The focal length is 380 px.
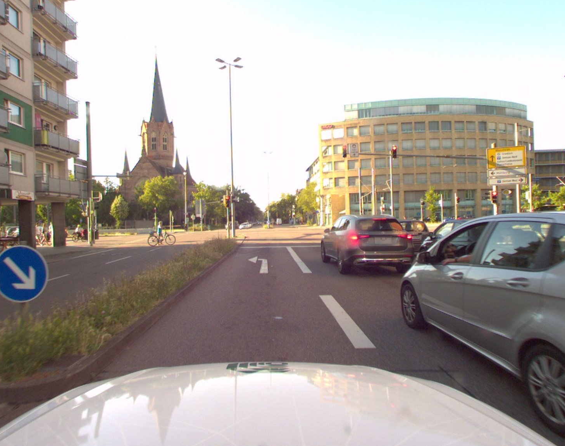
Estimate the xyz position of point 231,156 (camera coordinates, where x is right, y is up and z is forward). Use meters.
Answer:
(-4.29, 5.31, 30.21)

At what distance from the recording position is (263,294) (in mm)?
7610

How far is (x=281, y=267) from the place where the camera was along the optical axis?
39.4 feet

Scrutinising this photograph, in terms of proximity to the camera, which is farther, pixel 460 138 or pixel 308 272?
pixel 460 138

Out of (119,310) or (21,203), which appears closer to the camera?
(119,310)

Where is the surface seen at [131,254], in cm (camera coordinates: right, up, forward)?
(-767, -159, 1846)

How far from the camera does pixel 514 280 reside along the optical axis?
10.7ft

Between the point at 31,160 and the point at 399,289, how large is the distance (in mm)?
23716

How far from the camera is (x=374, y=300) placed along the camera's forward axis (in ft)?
23.0

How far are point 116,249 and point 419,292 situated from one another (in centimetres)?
2210

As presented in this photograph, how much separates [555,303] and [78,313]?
195 inches

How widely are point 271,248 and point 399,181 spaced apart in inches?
2601

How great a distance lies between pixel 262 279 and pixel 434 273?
217 inches

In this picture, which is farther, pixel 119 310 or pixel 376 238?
pixel 376 238

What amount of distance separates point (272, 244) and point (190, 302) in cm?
1583

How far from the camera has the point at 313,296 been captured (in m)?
7.39

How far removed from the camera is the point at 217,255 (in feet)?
44.7

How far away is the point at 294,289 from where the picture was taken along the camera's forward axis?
26.7ft

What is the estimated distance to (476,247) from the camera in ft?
12.9

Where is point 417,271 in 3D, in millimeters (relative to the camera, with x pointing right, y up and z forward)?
(1773, -634, 5200)

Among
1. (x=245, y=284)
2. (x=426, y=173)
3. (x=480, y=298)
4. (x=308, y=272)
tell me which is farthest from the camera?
(x=426, y=173)

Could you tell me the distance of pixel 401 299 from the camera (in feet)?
18.6

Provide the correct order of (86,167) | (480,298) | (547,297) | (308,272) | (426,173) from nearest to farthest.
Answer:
(547,297)
(480,298)
(308,272)
(86,167)
(426,173)
